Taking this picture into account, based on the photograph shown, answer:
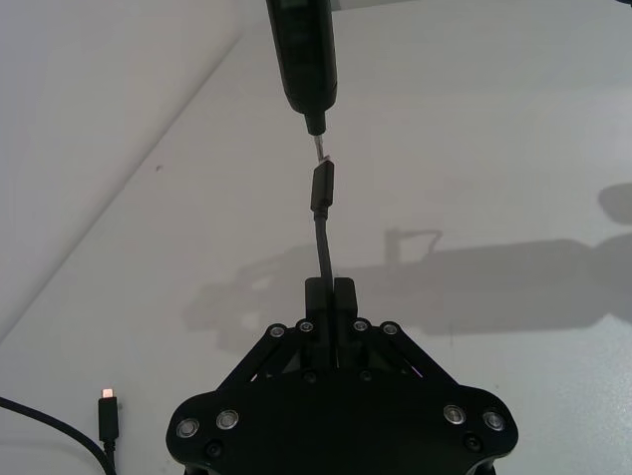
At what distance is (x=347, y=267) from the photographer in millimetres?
334

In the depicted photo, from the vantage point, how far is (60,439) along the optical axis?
30.4 centimetres

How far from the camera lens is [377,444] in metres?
0.091

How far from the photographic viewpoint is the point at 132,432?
28.9 cm

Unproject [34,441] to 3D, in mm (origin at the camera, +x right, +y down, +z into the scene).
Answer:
(-223, 162, 307)

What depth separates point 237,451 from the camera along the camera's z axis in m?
0.090

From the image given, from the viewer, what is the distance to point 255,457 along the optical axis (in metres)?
0.088

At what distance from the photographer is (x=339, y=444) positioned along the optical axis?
91 millimetres

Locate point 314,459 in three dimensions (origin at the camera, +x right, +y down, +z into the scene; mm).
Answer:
(0, 50, 88)

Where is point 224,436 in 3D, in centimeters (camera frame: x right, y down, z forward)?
(-2.2, 4.7, 9.3)

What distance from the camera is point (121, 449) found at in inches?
11.12

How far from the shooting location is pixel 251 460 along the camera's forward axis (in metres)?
0.088
